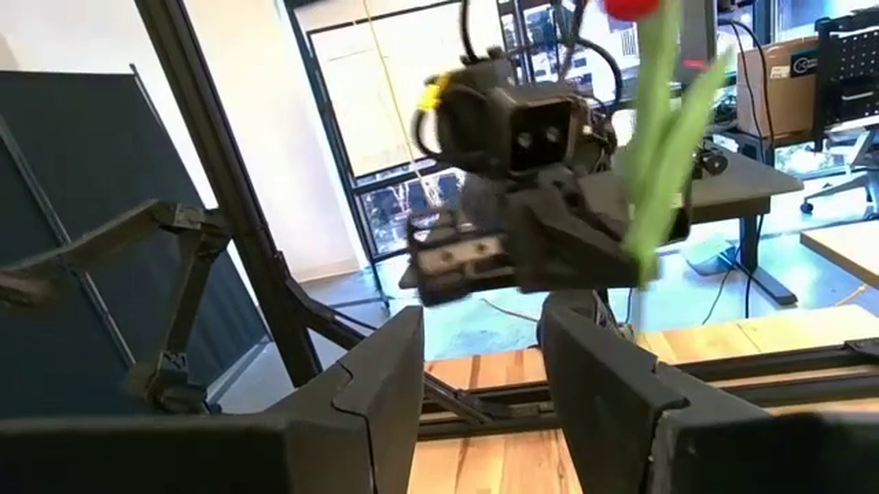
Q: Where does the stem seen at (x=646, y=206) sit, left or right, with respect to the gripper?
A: Right
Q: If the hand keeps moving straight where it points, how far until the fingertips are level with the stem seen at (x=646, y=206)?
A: 0.07m
